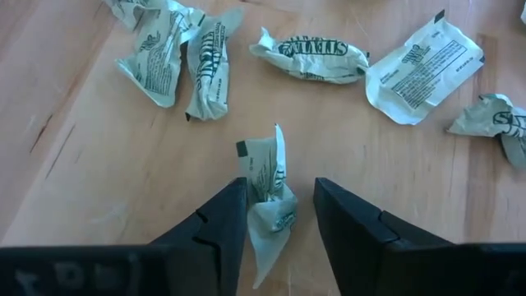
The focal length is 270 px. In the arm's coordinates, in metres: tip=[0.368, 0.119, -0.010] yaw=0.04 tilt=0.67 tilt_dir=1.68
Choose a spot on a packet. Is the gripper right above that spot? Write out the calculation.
Packet: at (421, 72)
Spot straight below the gripper: (287, 191)
Offset right in the picture ≈ 0.062 m
Offset up in the picture ≈ 0.054 m
Picture right, in the arm's axes = (cos(yaw), sin(yaw)) = (cos(0.04), sin(0.04)) = (0.999, 0.040)
Picture up, in the arm's axes = (-sin(yaw), cos(yaw)) = (-0.040, 0.999)
Move = offset right × picture right + offset up × picture up = 0.062 × (0.999, 0.040) + 0.054 × (-0.040, 0.999) = (0.060, 0.056) m
Goal = tip + move = (0.368, 0.119) + (0.060, 0.056) = (0.428, 0.175) m
Distance to move = √(0.060² + 0.056²) = 0.082 m
Lined up (within 0.02 m)? 0.082 ≥ 0.02, so no
